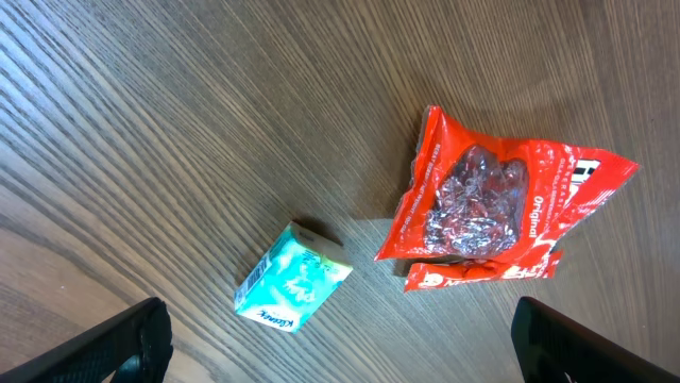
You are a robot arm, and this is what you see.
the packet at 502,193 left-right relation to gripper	Right
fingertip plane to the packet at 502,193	132 mm
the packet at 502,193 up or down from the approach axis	Down
